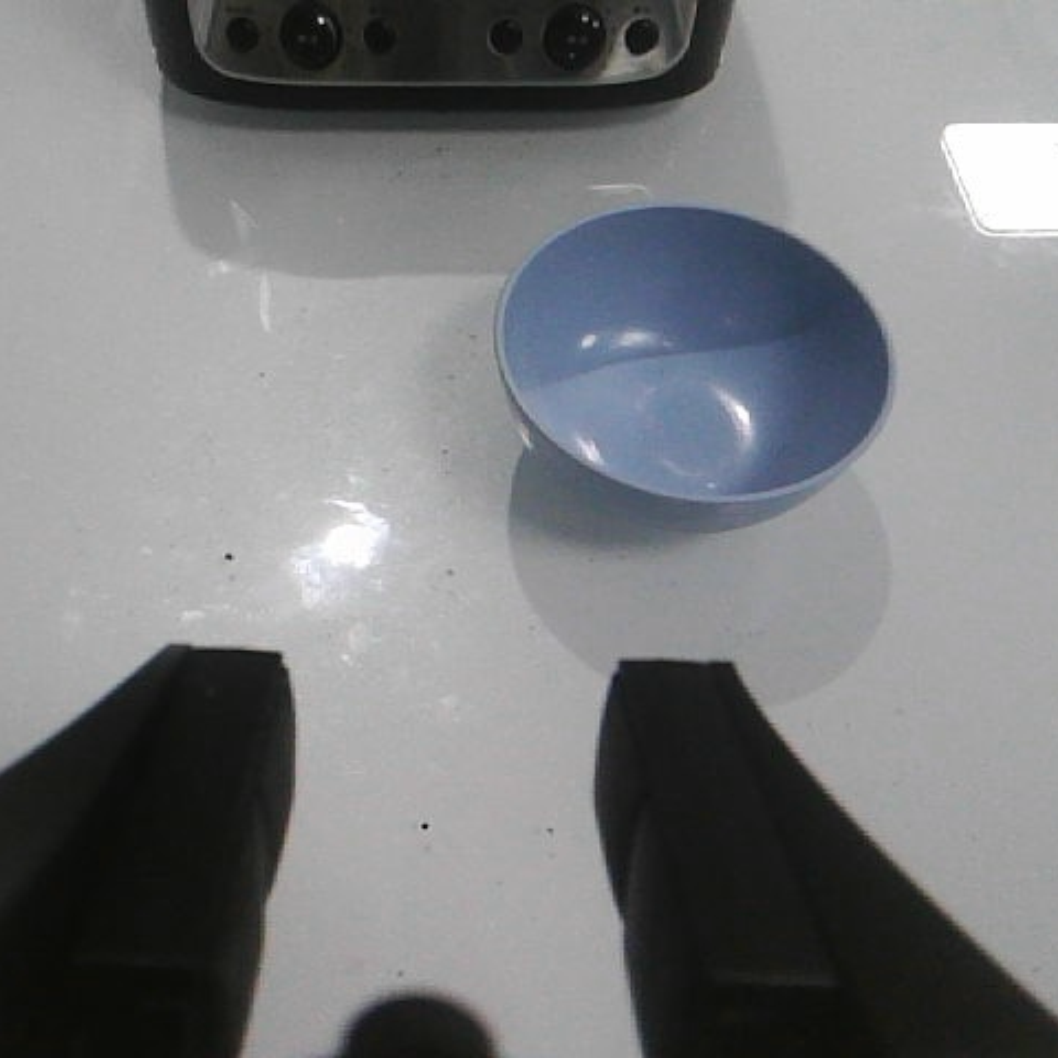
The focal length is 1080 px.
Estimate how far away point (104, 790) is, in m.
0.087
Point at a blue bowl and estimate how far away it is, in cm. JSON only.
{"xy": [684, 351], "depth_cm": 42.5}
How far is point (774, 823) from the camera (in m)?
0.087
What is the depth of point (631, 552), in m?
0.383
